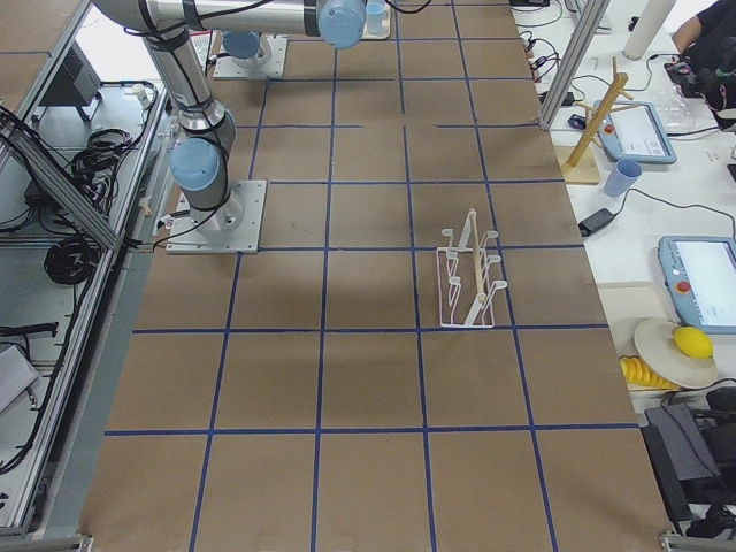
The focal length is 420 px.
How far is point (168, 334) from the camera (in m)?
1.060
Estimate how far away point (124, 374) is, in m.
1.011
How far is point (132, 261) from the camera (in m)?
2.108
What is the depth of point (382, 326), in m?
1.067
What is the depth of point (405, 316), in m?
1.080
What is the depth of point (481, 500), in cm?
87.4
